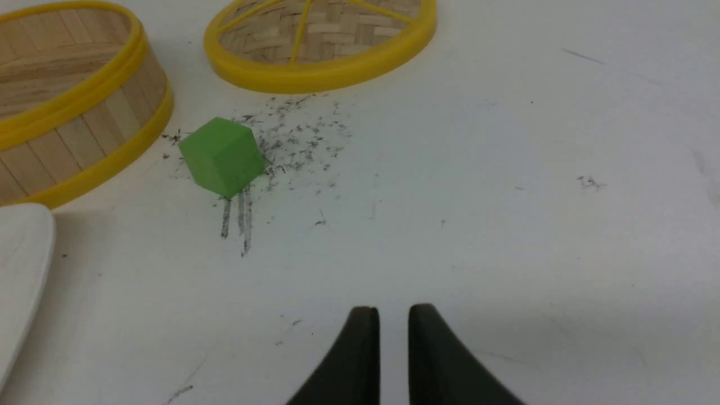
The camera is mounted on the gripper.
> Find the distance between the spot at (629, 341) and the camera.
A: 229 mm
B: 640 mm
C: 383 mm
A
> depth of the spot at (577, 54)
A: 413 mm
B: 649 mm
A
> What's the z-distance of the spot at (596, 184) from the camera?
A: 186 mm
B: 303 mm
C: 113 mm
B
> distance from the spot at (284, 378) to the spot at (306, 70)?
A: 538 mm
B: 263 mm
B
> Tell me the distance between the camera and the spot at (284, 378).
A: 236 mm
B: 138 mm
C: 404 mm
A
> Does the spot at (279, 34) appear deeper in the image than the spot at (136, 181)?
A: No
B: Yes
B
